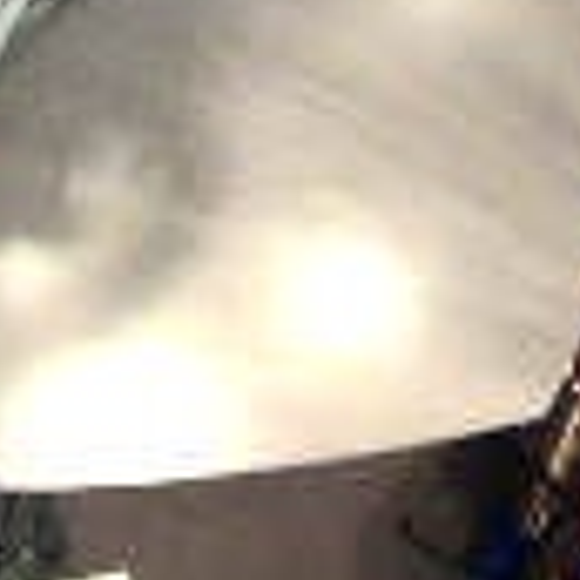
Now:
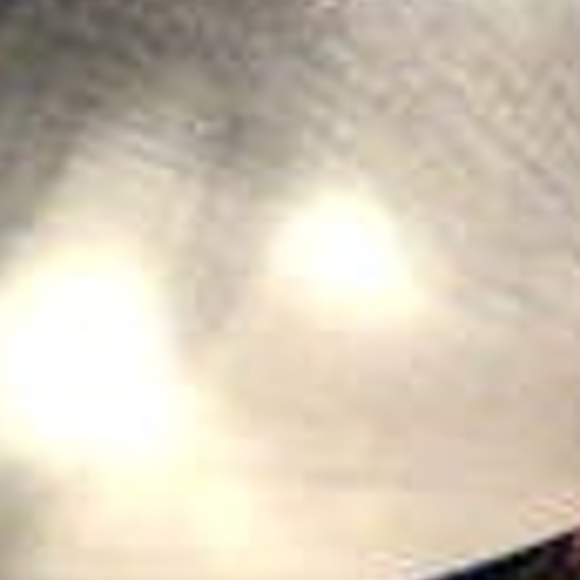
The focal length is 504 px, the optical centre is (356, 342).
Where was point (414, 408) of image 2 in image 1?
[242, 295]
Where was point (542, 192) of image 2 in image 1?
[287, 146]
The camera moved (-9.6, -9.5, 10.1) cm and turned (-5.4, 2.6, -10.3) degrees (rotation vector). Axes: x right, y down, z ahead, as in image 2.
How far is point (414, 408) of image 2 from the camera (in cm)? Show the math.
Match in image 1: (242, 295)
Lens distortion: small
Corrected for the turn = (242, 295) rotated by (5.4, -2.6, 10.3) degrees = (231, 224)
Parallax in y = 224 - 408 = -184 px
Pixels from centre = 224 - 342 = -118 px
Depth = (focal length * move down - pixels from centre * move ahead) / parallax = (504 * (-9.5) - (-118) * 10.1) / (-184) = (-4788 - (-1191.8)) / (-184) = -3596.2 / (-184) = 19.5 cm
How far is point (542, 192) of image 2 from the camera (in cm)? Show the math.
Match in image 1: (287, 146)
Lens distortion: too large to triangulate
Estimated depth ~ 17.0 cm
